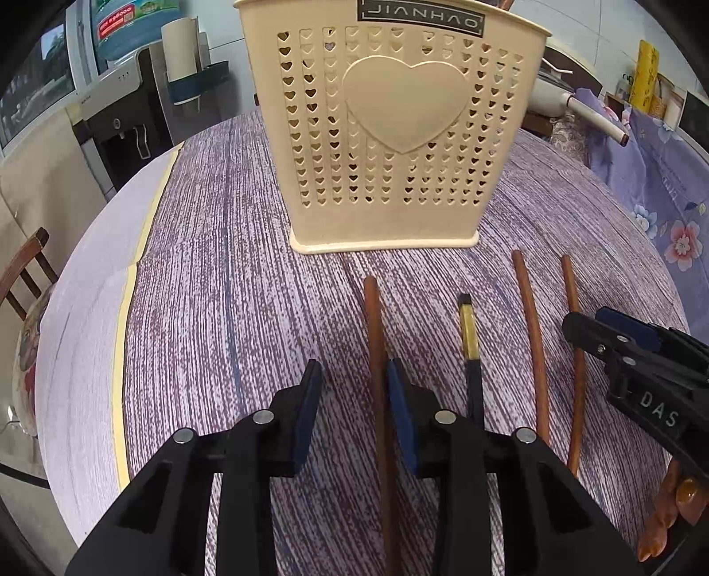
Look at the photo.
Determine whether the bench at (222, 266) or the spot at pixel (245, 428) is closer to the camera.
spot at pixel (245, 428)
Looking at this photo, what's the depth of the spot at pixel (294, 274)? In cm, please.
16.3
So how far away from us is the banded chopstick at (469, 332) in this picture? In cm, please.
13.6
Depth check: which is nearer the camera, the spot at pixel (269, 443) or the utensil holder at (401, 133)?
spot at pixel (269, 443)
